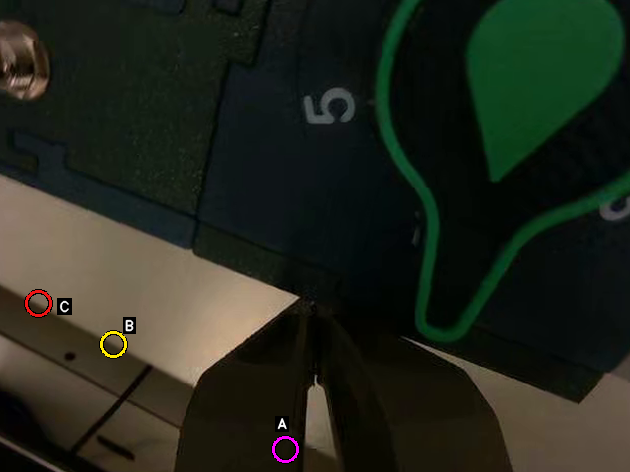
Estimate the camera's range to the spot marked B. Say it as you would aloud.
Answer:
Twenty-five centimetres
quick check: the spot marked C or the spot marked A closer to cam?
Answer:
The spot marked A
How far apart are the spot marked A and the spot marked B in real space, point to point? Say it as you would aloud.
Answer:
Twenty-one centimetres
